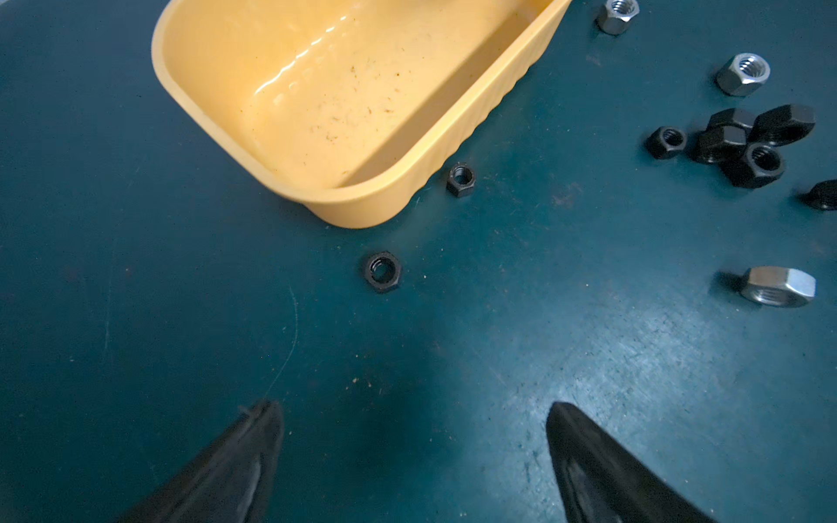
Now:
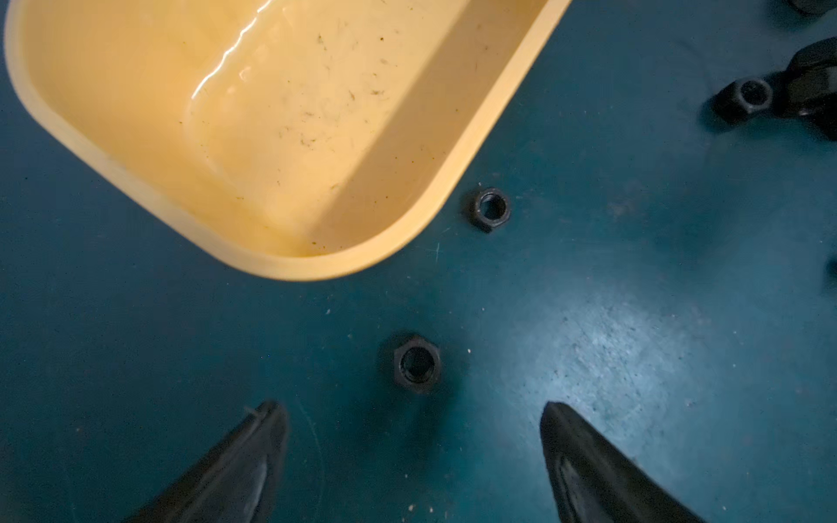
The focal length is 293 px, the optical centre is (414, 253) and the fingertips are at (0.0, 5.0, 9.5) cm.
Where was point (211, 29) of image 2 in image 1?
[273, 51]
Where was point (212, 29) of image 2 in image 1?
[274, 51]
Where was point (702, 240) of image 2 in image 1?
[619, 236]
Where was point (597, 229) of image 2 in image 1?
[540, 211]
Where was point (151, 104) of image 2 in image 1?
[225, 90]
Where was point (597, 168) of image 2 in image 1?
[549, 169]
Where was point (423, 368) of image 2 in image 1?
[386, 273]
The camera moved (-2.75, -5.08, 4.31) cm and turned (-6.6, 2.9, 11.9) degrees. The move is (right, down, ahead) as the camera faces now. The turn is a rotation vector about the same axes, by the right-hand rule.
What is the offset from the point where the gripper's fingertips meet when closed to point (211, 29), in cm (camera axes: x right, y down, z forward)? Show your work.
Match in image 1: (273, 51)
Lens distortion: small, but non-square pixels can throw off triangulation
Estimated depth ≈ 15.3 cm
Right of the camera ≈ -10.6 cm
Down from the camera ≈ -11.0 cm
Offset = (right, down, depth) - fingertips = (-10.6, -11.0, 15.3) - (0.0, 5.0, 9.5) = (-10.6, -16.0, 5.8) cm
Would closing now pinch that exact spot? no
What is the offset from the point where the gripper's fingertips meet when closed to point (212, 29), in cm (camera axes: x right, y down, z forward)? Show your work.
Match in image 1: (274, 51)
Lens distortion: small, but non-square pixels can throw off triangulation
Estimated depth ≈ 15.3 cm
Right of the camera ≈ -10.6 cm
Down from the camera ≈ -11.0 cm
Offset = (right, down, depth) - fingertips = (-10.6, -11.0, 15.3) - (0.0, 5.0, 9.5) = (-10.6, -16.0, 5.8) cm
Would closing now pinch that exact spot? no
